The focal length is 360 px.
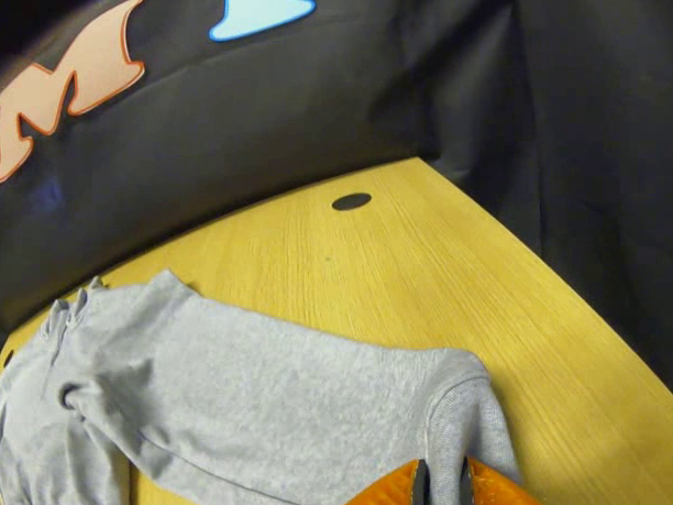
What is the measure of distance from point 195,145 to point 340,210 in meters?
0.307

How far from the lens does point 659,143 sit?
13.01 inches

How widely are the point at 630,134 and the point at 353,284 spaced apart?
19.21 inches

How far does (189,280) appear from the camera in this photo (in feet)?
1.559

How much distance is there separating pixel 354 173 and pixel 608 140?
45.9 cm

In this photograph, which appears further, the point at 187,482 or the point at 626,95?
the point at 626,95

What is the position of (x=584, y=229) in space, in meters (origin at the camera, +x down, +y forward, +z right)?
(-0.074, 0.570, 0.473)

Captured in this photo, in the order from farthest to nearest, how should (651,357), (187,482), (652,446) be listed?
(651,357) > (187,482) > (652,446)

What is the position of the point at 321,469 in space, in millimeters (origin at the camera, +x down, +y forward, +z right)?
(147, 181, -19)

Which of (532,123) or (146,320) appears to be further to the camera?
(532,123)

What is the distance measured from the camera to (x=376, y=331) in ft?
0.926

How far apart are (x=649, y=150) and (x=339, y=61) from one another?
20.68 inches

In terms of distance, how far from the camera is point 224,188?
0.619 m

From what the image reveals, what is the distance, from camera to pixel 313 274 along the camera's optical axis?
1.274 ft

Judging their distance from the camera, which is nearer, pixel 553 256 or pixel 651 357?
pixel 651 357

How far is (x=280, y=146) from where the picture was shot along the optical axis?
1.975 ft

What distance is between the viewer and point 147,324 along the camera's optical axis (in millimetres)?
363

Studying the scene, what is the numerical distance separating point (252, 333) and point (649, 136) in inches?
23.28

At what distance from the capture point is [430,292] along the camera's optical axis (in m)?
0.308

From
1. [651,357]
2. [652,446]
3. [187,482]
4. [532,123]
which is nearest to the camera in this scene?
[652,446]

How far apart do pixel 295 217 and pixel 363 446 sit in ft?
1.359

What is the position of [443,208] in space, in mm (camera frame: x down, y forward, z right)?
(-69, 449, 137)

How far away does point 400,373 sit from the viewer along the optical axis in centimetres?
22.6
